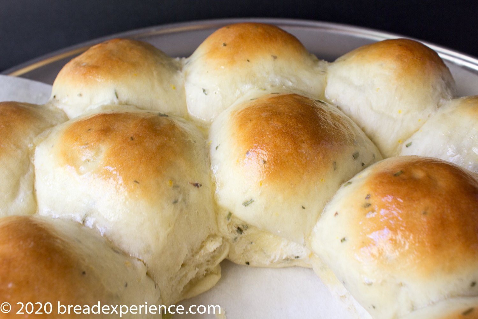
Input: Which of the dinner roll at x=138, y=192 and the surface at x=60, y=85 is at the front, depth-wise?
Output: dinner roll at x=138, y=192
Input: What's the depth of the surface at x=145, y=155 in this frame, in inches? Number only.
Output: 6.4
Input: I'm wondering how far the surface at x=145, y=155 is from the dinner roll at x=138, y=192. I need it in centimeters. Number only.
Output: 1.4
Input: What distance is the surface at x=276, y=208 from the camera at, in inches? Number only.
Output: 6.3
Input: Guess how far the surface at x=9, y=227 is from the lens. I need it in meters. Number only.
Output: 0.144
